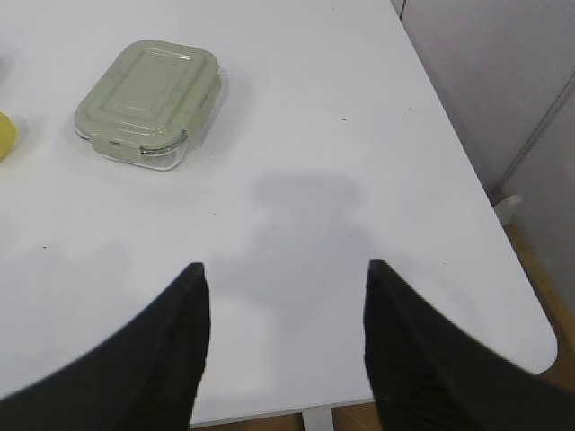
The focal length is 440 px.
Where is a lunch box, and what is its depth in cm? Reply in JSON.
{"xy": [148, 100], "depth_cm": 39.8}
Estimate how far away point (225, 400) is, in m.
0.306
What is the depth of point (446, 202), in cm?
41.6
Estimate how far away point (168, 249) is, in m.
0.374
